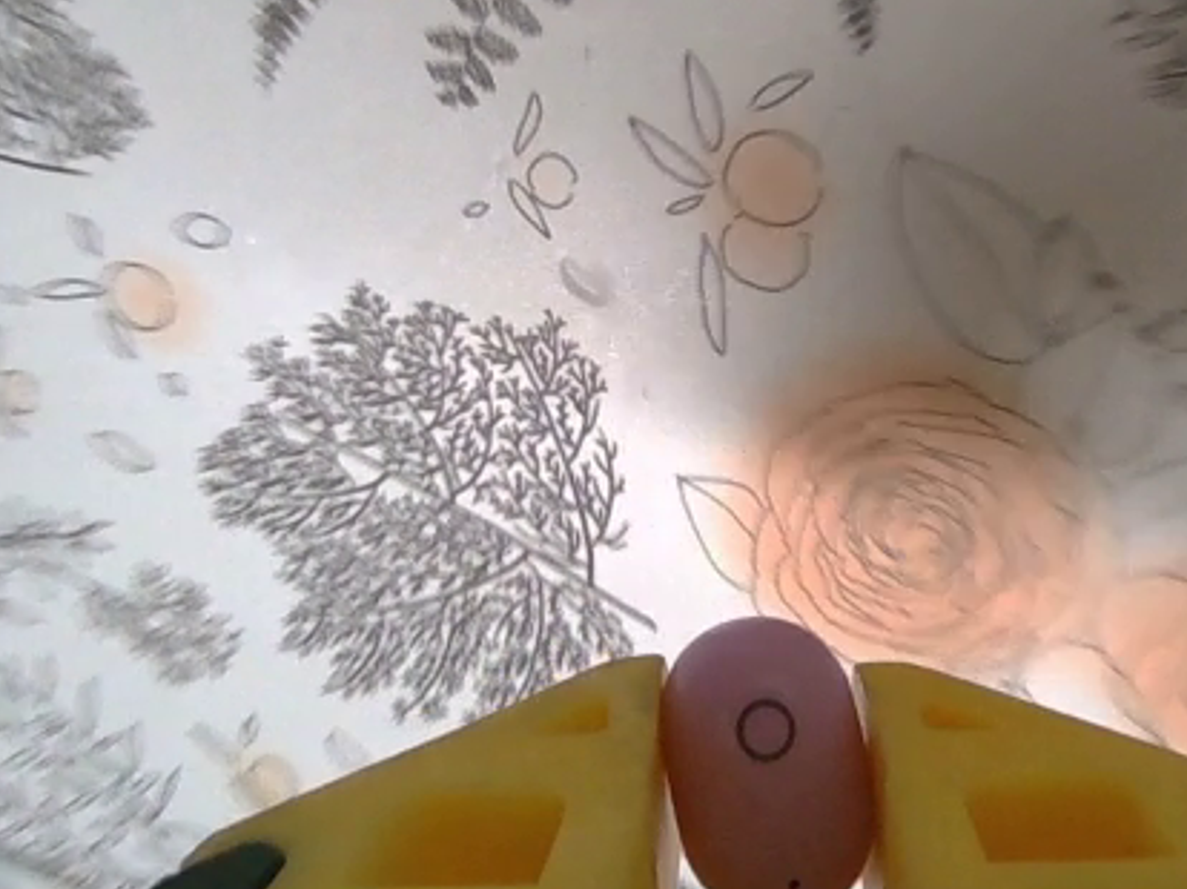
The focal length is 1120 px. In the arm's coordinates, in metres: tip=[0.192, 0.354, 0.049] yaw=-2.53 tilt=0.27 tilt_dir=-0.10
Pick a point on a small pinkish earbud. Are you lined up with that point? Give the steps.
Small pinkish earbud: pixel (766, 749)
Where the gripper would land: (767, 715)
Gap right in the image ≈ 0.002 m
Gap up in the image ≈ 0.007 m (measured in the arm's xy plane; from this camera angle, the point appears below the landing spot)
Image right, in the arm's axes = (cos(yaw), sin(yaw)) = (cos(-2.53), sin(-2.53)) = (-0.819, -0.574)
Image up, in the arm's axes = (-sin(yaw), cos(yaw)) = (0.574, -0.819)
Move = gap right × image right + gap up × image up = 0.002 × (-0.819, -0.574) + 0.007 × (0.574, -0.819) = (0.002, -0.007) m
Goal = tip + move = (0.192, 0.354) + (0.002, -0.007) = (0.194, 0.347) m
Distance to move = √(0.002² + (-0.007)²) = 0.007 m
Lined up (within 0.02 m)? 0.007 < 0.02, so yes
